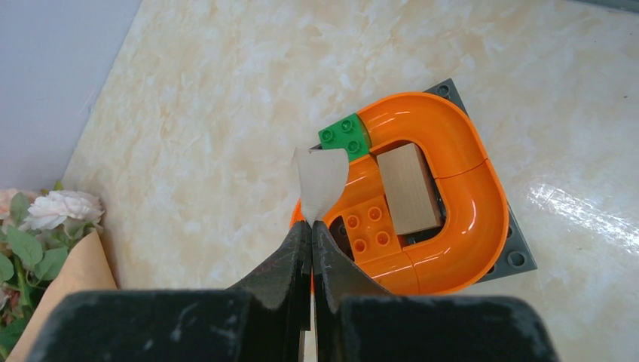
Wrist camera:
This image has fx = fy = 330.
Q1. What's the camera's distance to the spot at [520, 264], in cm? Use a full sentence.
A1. The distance from the camera to the spot at [520, 264] is 18.1 centimetres.

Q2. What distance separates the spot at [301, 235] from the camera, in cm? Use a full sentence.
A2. The distance from the camera to the spot at [301, 235] comes out to 12.1 centimetres.

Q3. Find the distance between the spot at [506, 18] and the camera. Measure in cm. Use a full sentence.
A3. Seen from the camera, the spot at [506, 18] lies at a depth of 21.1 centimetres.

